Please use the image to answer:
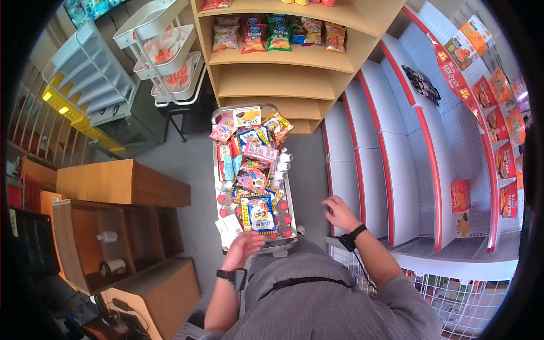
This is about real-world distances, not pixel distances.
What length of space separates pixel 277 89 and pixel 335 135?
653 millimetres

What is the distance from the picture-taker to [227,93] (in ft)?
3.596

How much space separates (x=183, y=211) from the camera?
4.744 ft

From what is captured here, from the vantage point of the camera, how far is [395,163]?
837 mm

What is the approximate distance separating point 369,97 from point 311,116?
576mm

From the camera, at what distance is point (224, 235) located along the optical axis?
660mm

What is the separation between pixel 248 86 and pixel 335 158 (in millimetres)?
922

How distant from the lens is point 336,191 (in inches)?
54.70

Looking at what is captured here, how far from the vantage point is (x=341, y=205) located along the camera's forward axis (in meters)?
0.584

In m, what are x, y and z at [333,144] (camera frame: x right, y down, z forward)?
(0.553, -0.201, 1.475)

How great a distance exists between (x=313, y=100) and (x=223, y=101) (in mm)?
765

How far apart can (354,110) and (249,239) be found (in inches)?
48.37

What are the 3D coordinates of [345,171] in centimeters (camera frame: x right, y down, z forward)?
(58.5, 3.4, 129.8)

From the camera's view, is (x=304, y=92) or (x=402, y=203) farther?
(x=304, y=92)

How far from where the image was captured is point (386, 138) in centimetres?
88.3

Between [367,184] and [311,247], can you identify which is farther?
[367,184]

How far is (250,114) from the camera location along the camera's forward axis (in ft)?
2.882

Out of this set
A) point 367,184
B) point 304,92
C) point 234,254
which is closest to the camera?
point 234,254

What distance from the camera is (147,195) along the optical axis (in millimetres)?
828

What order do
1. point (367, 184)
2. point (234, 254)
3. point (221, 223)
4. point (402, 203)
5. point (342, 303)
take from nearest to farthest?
point (342, 303)
point (234, 254)
point (221, 223)
point (402, 203)
point (367, 184)

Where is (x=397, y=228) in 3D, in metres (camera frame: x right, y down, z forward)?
(0.713, 0.345, 0.749)

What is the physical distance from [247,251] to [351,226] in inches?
14.04
